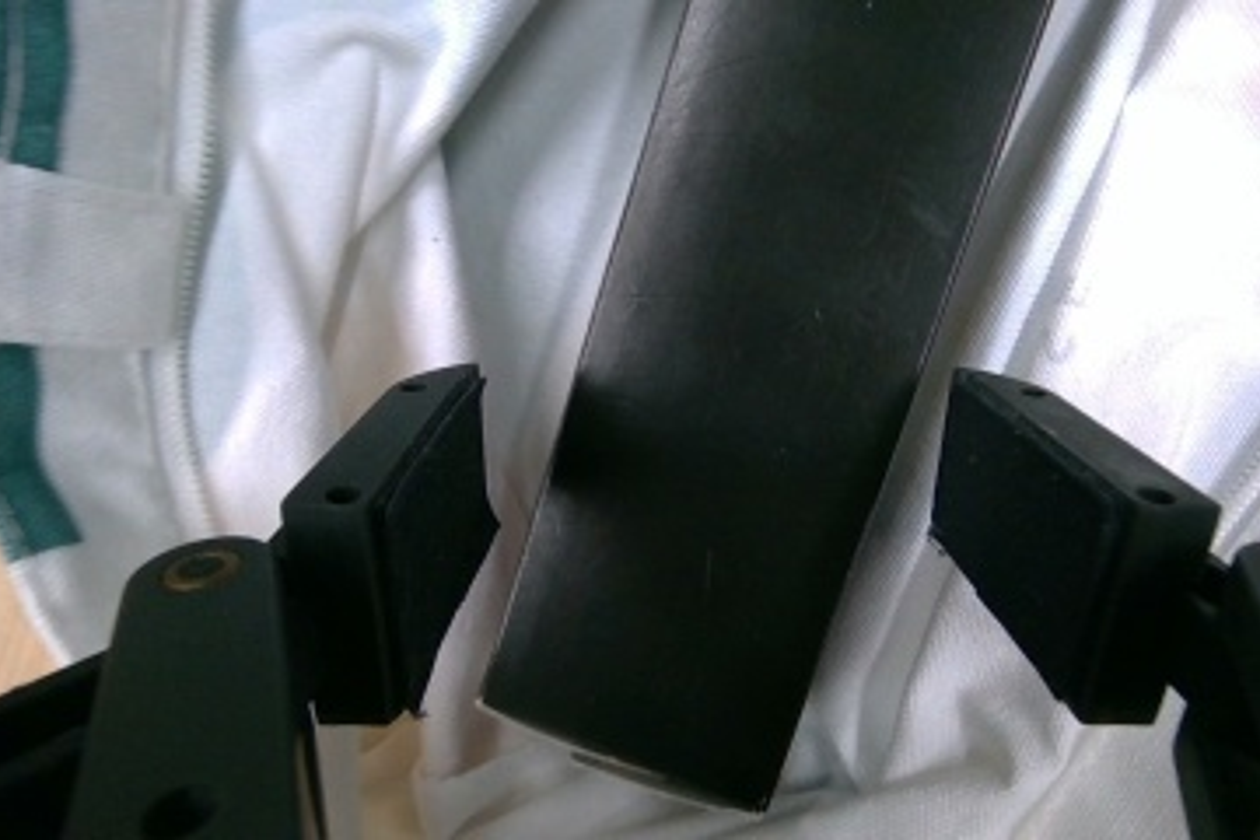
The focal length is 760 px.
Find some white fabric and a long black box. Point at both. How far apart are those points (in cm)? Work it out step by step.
White fabric: at (50, 246), depth: about 10.3 cm
Long black box: at (827, 131), depth: about 10.6 cm
Offset in the image plane: about 10.8 cm
Depth offset = 10.6 - 10.3 = 0.3 cm
Straight-line distance = sqrt(offset in the image plane^2 + depth offset^2) = sqrt(10.8^2 + 0.3^2) = 10.8 cm
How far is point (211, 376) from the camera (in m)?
0.130
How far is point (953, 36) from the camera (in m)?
0.102
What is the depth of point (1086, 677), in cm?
7.6
